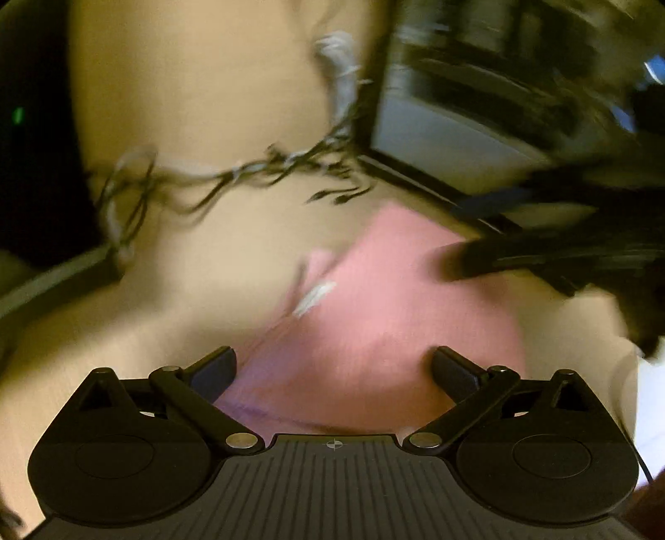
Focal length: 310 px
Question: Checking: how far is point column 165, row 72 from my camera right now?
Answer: around 283 mm

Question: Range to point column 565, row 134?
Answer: around 254 mm

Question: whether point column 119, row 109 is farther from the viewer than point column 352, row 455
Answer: yes

